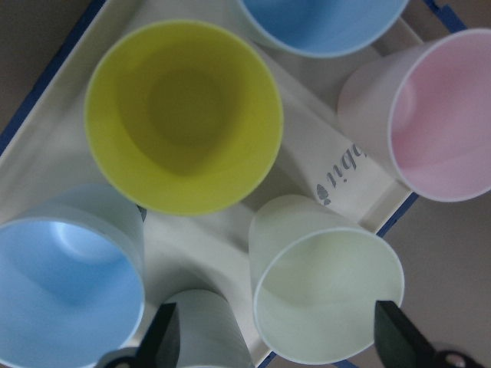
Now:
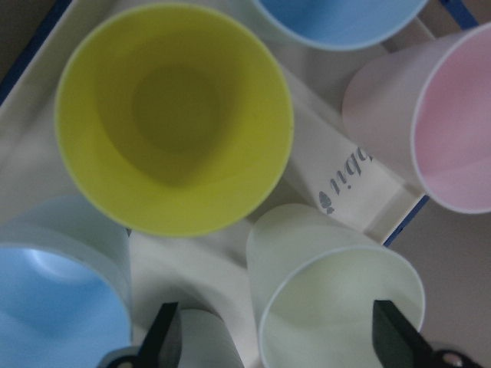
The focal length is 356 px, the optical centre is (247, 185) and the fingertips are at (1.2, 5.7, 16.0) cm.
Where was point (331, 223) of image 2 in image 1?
[324, 211]
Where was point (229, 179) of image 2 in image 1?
[230, 169]
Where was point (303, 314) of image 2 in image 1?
[297, 294]
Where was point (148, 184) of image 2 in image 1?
[160, 172]
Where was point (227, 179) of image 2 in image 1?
[228, 169]
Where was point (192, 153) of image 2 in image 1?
[199, 147]
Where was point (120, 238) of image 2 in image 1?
[135, 219]
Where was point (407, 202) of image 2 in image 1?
[400, 195]
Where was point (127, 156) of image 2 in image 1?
[143, 149]
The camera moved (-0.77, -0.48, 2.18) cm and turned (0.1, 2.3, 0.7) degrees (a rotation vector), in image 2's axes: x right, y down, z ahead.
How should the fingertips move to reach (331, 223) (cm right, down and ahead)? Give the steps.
Match in image 1: (324, 211)
Lens distortion: small
Without the rotation = (324, 211) rotated by (-0.1, -2.3, -0.7) degrees = (309, 211)
Parallax in x = 309 - 331 = -22 px
Pixels from centre = 309 - 247 = 62 px
Depth = (focal length * move right - pixels from centre * move ahead) / parallax = (356 * (-0.77) - 62 * 2.18) / (-22) = (-274.12 - 135.16) / (-22) = -409.28 / (-22) = 18.6 cm
Right of the camera = (x - centre x) * depth / focal length = (331 - 247) * 18.6 / 356 = 4.4 cm
Down from the camera = (y - centre y) * depth / focal length = (223 - 185) * 18.6 / 356 = 2.0 cm
Offset = (right, down, depth) - fingertips = (4.4, 2.0, 18.6) - (1.2, 5.7, 16.0) = (3.2, -3.7, 2.6) cm
Between the fingers? no
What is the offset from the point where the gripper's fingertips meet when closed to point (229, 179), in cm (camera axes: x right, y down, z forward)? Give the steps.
Match in image 1: (230, 169)
Lens distortion: small
Without the rotation = (230, 169) rotated by (-0.1, -2.3, -0.7) degrees = (215, 170)
Parallax in x = 215 - 229 = -14 px
Pixels from centre = 215 - 247 = -32 px
Depth = (focal length * move right - pixels from centre * move ahead) / parallax = (356 * (-0.77) - (-32) * 2.18) / (-14) = (-274.12 - (-69.76)) / (-14) = -204.36 / (-14) = 14.6 cm
Right of the camera = (x - centre x) * depth / focal length = (229 - 247) * 14.6 / 356 = -0.7 cm
Down from the camera = (y - centre y) * depth / focal length = (179 - 185) * 14.6 / 356 = -0.2 cm
Offset = (right, down, depth) - fingertips = (-0.7, -0.2, 14.6) - (1.2, 5.7, 16.0) = (-1.9, -5.9, -1.4) cm
Between the fingers? no
